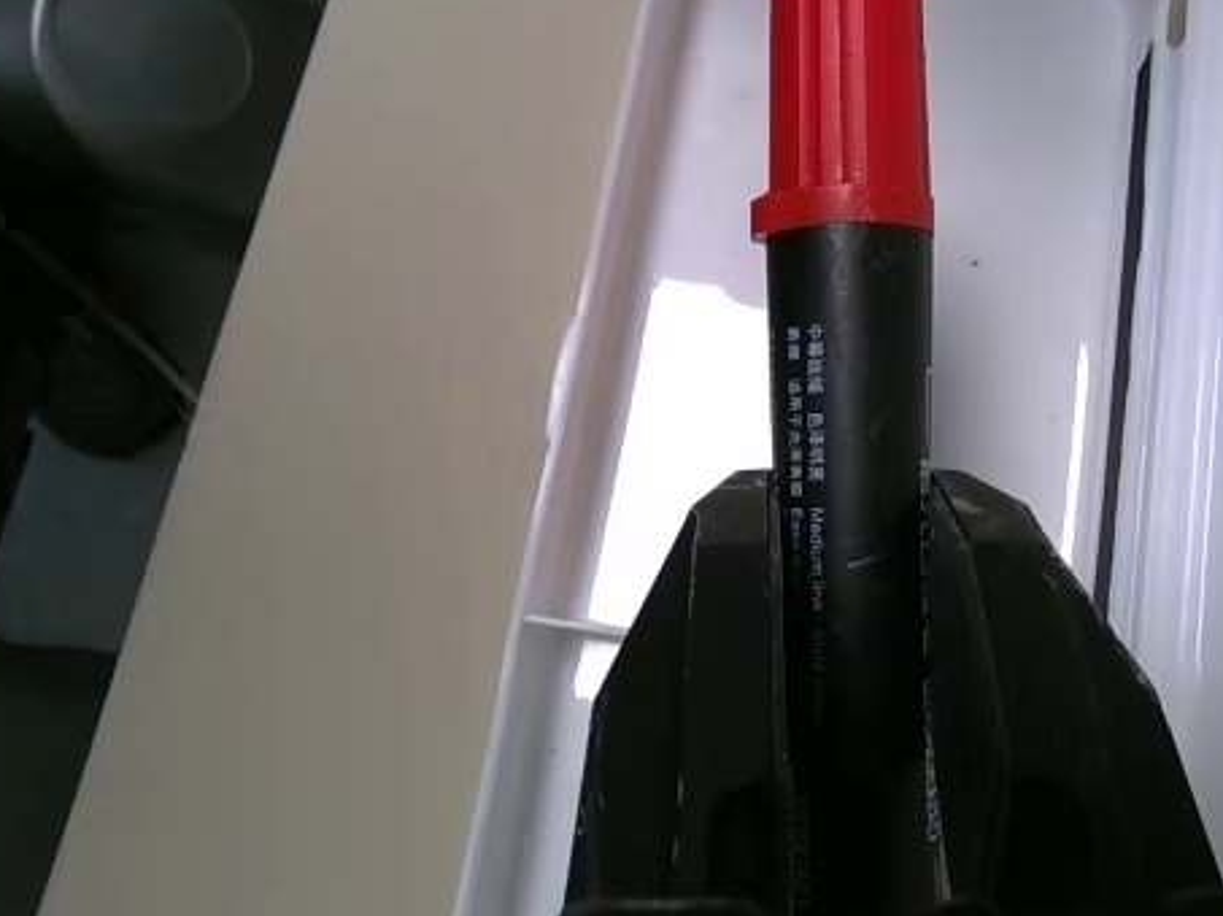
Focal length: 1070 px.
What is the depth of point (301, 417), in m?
0.175
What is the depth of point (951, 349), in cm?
16.7
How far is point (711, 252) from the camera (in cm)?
17.4
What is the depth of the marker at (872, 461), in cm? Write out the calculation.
Real size ≈ 1.5 cm
Edge pixels: (777, 462), (925, 461)
Size in the image = √((925 − 777)² + (462 − 461)²) = 148 px
Distance = focal length × real size ÷ size in the image = 1070 × 1.5 ÷ 148 = 10.8 cm
